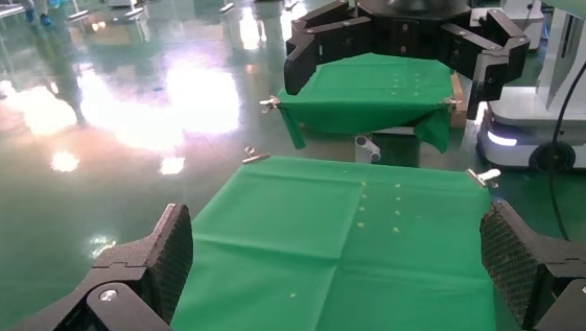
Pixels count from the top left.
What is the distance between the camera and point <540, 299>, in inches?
5
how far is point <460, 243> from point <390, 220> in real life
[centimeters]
14
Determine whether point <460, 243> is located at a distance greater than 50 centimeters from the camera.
Yes
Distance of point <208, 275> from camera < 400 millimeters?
No
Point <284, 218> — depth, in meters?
0.91
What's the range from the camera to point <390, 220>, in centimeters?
90
